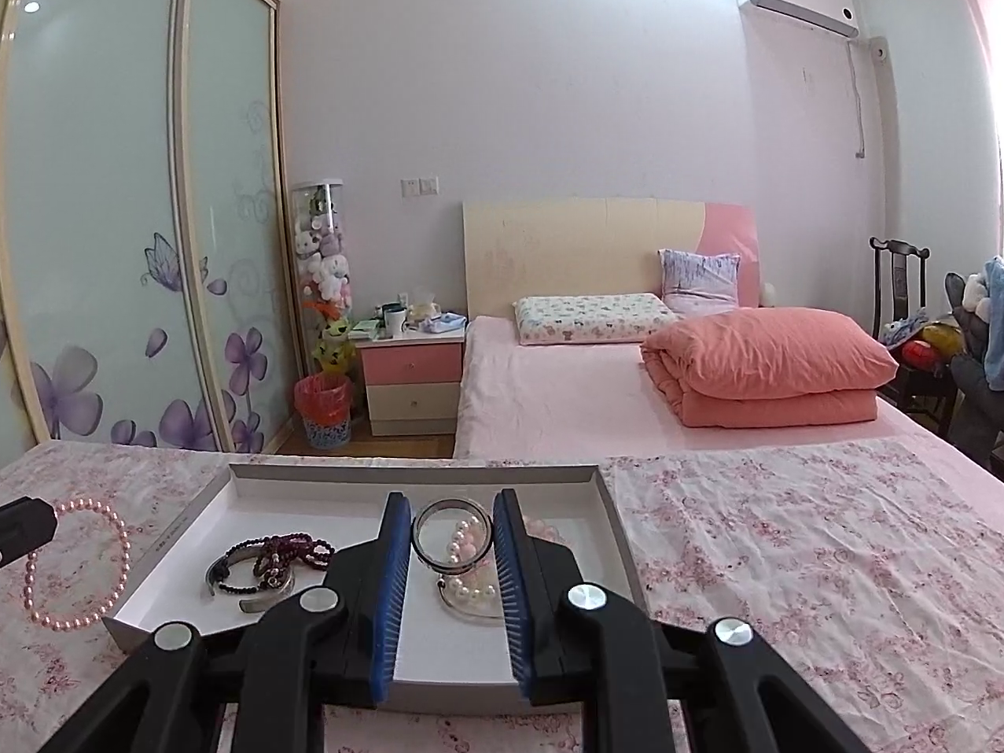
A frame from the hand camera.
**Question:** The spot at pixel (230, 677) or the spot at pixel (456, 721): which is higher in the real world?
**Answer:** It's the spot at pixel (230, 677).

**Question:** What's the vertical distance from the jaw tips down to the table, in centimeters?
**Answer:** The drop is 14.9 cm.

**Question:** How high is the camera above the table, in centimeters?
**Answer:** It's 22.7 cm up.

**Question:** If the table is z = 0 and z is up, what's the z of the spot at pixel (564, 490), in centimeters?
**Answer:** It's 1.6 cm up.

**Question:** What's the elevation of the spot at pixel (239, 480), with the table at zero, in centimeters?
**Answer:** It's 2.0 cm up.

